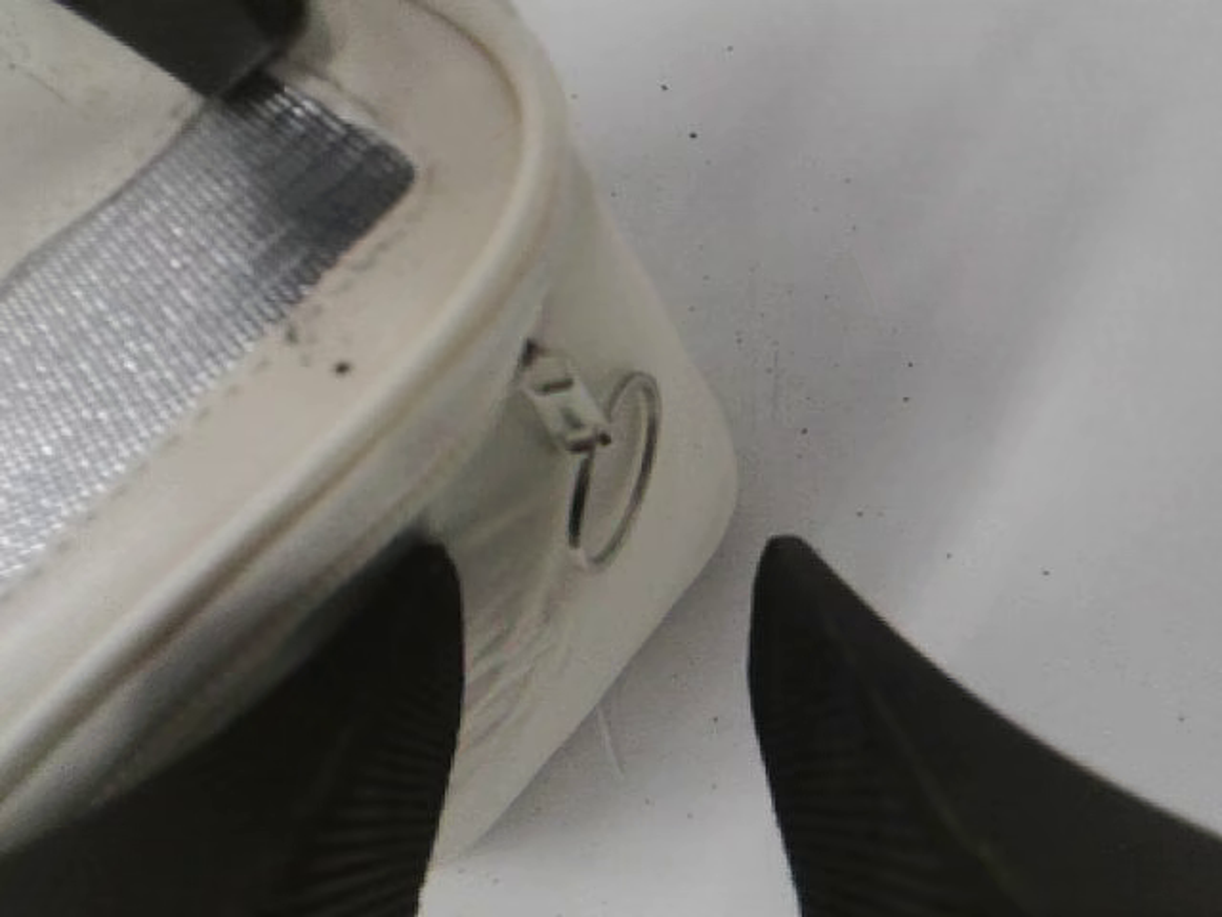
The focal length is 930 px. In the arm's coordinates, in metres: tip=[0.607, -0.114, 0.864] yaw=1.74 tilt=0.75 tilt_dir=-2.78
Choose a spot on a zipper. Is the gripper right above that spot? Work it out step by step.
Zipper: at (571, 411)
Going straight down, the gripper lands at: (669, 659)
Offset right in the picture ≈ -0.002 m
Offset up in the picture ≈ 0.024 m
Picture right, in the arm's axes = (cos(yaw), sin(yaw)) = (cos(1.74), sin(1.74)) = (-0.168, 0.986)
Picture up, in the arm's axes = (-sin(yaw), cos(yaw)) = (-0.986, -0.168)
Move = offset right · picture right + offset up · picture up = -0.002 · (-0.168, 0.986) + 0.024 · (-0.986, -0.168) = (-0.023, -0.006) m
Target = tip + move = (0.607, -0.114) + (-0.023, -0.006) = (0.584, -0.120) m
Distance to move = √((-0.023)² + (-0.006)²) = 0.024 m
Lined up (within 0.02 m)? 0.024 ≥ 0.02, so no
